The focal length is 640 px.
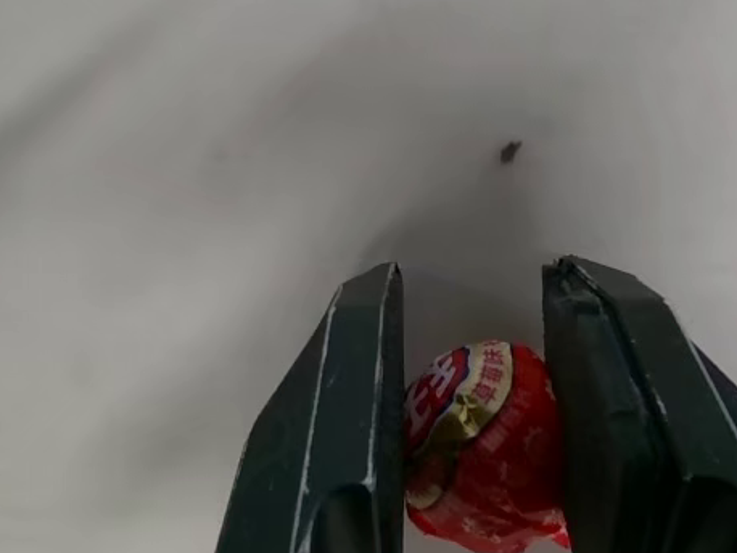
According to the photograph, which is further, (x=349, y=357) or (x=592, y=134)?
(x=592, y=134)

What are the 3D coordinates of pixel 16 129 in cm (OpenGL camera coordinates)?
(-5.7, 2.4, -10.6)

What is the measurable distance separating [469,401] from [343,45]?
6.3cm

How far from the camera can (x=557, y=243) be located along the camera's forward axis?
4.07 inches

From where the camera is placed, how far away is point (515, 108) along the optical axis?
0.11 metres

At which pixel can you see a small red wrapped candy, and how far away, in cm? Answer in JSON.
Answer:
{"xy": [478, 449], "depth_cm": 8.1}

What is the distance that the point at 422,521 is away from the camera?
0.09m

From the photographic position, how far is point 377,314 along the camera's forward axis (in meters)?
0.07

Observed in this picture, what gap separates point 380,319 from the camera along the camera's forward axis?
72mm

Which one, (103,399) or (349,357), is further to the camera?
(103,399)

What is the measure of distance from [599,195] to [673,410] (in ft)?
0.17

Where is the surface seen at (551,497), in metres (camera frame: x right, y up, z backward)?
(0.024, -0.029, -0.085)

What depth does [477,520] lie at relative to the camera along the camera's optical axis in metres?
0.09

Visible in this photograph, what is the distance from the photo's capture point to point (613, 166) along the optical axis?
0.344 feet

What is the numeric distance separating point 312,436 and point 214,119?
0.204 ft

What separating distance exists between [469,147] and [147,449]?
6.9cm

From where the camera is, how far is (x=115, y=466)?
3.94 inches
